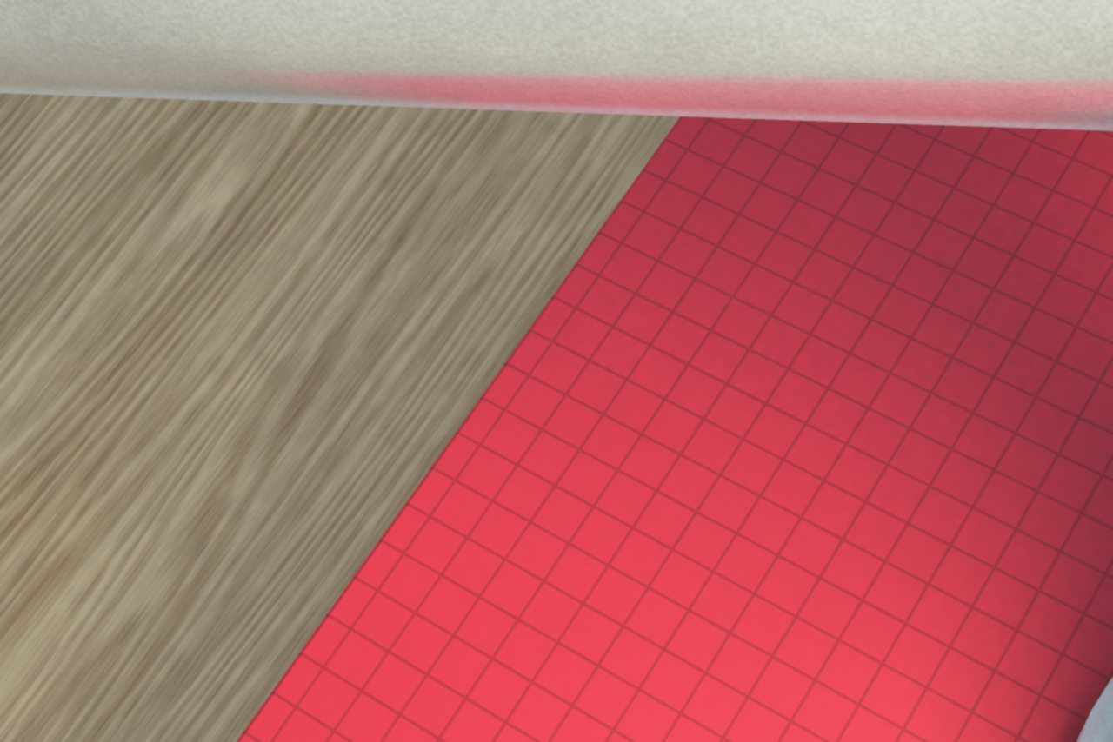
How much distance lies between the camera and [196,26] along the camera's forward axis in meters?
0.224

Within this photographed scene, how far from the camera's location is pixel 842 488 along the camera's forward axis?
63.8cm

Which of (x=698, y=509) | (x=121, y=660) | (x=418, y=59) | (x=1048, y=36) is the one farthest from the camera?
(x=121, y=660)

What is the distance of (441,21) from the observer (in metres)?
0.212

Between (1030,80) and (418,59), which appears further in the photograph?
(418,59)

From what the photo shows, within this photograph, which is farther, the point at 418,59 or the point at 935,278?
the point at 935,278

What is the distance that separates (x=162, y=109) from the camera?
177.5cm

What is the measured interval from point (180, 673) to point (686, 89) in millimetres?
1353

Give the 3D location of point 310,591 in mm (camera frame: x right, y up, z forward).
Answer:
(-206, -185, 1519)

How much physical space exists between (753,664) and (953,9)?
0.444 meters

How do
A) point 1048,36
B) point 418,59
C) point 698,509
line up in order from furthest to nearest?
point 698,509 > point 418,59 > point 1048,36

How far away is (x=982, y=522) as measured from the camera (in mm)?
626

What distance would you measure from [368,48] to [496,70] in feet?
0.052

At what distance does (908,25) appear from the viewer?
194mm

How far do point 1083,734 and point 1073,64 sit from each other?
407 mm

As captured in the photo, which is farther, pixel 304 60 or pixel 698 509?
pixel 698 509

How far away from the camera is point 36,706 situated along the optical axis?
1499mm

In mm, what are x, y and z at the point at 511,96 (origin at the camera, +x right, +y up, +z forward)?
(-6, 34, 227)

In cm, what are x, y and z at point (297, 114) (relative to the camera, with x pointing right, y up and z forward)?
(-25.0, 24.9, 175.3)

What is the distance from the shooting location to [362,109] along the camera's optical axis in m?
1.747

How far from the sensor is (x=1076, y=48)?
19.0cm

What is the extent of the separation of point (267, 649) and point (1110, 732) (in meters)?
1.037

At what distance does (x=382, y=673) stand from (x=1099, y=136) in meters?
0.338
